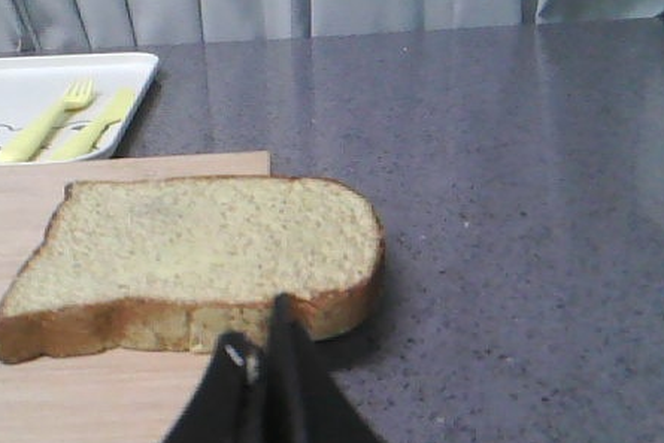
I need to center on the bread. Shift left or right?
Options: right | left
left
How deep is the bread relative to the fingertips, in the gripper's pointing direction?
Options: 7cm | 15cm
15cm
